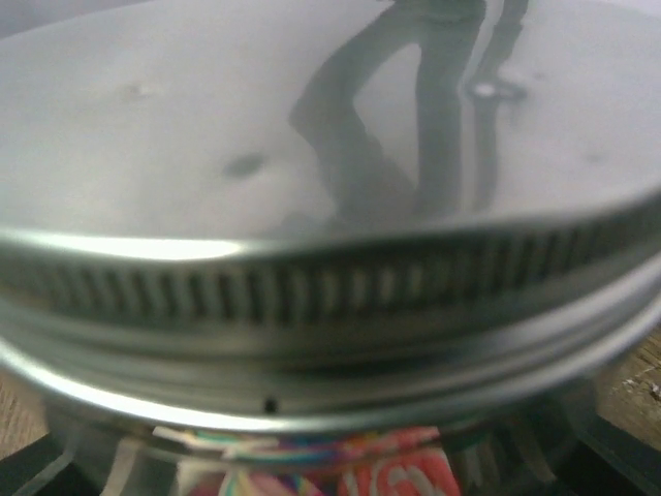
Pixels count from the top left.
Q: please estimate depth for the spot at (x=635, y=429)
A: 111 mm.
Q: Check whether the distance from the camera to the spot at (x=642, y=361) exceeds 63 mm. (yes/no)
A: Yes.
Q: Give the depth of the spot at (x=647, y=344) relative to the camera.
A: 133 mm.
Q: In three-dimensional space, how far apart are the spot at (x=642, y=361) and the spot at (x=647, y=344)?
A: 9 mm.
